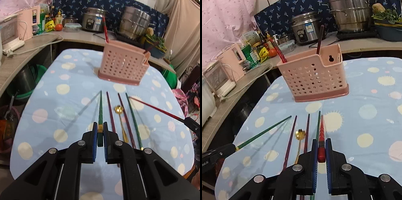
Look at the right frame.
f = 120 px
Query: Let me know the depth of point <369, 129>. I need it in cm.
Result: 23.8
Query: how much further back is point <219, 78> compared to point <383, 104>
I need it in cm.
Result: 52.3
Query: Quick one: depth of point <336, 89>? I need it in cm.
Result: 35.6
Query: If I'm looking through this camera, how far away is point <228, 82>? I need it in cm.
Result: 70.0
Query: quick q: point <322, 12> farther from cam than point <384, 108>? Answer yes or no.
Result: yes
Query: How far do you reckon point <384, 108> is from point <369, 129>? I need it in cm.
Result: 7.7
